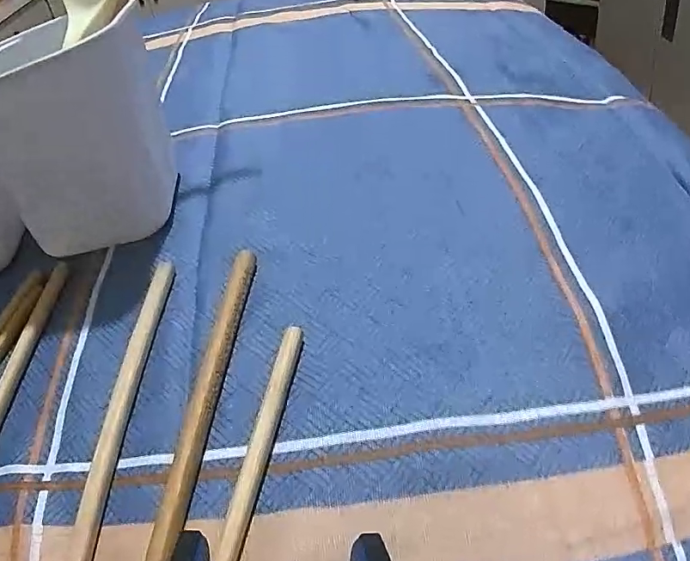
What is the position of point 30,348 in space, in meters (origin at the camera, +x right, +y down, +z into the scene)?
(-0.119, 0.021, 0.175)

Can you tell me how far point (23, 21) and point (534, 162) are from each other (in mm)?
1962

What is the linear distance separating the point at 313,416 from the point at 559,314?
0.09 metres

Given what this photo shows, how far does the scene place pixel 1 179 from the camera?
177 mm

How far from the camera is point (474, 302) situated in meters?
0.18

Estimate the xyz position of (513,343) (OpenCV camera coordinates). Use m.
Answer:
(0.054, 0.018, 0.163)

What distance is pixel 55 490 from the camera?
0.13 metres

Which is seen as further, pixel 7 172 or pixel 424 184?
pixel 424 184

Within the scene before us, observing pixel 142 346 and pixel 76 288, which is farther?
pixel 76 288

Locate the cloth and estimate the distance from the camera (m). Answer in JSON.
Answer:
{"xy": [458, 263], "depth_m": 0.190}

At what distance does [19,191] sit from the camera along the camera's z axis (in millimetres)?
182

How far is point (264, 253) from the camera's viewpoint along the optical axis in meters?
0.20

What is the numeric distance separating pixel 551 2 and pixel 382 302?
2.36 metres

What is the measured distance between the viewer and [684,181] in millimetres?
230

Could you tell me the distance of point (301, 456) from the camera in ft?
0.46

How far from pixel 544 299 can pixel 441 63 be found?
0.21m

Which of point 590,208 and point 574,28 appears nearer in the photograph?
point 590,208

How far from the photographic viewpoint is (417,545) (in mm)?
119
